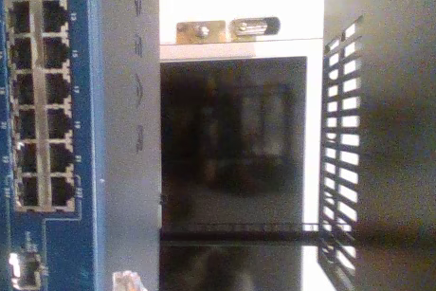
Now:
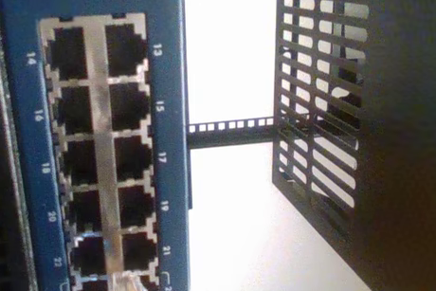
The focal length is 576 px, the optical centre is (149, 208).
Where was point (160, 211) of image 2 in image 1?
[74, 128]
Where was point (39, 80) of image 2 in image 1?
[1, 33]
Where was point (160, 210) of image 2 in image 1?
[74, 127]
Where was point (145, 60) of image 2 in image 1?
[66, 23]
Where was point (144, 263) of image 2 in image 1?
[62, 166]
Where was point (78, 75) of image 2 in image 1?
[24, 30]
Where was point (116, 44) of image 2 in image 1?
[48, 13]
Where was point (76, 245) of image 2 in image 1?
[19, 149]
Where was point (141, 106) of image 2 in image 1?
[63, 53]
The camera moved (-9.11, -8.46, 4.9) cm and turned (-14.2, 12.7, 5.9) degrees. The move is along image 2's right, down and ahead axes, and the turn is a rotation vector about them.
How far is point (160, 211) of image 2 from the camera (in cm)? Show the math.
Same point in image 1: (74, 128)
Lens distortion: small
With the camera's turn undone = (74, 128) rotated by (14.2, -12.7, -5.9) degrees = (-90, -19)
Parallax in x = -90 - 160 = -250 px
Pixels from centre = -90 - 149 = -239 px
Depth = (focal length * move right - pixels from centre * move ahead) / parallax = (576 * (-9.11) - (-239) * 4.9) / (-250) = (-5247.36 - (-1171.1)) / (-250) = -4076.26 / (-250) = 16.3 cm
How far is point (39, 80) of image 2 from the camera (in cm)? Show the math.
Same point in image 1: (1, 33)
Lens distortion: small
With the camera's turn undone = (1, 33) rotated by (14.2, -12.7, -5.9) degrees = (-205, -139)
Parallax in x = -205 - 39 = -244 px
Pixels from centre = -205 - 149 = -354 px
Depth = (focal length * move right - pixels from centre * move ahead) / parallax = (576 * (-9.11) - (-354) * 4.9) / (-244) = (-5247.36 - (-1734.6)) / (-244) = -3512.76 / (-244) = 14.4 cm
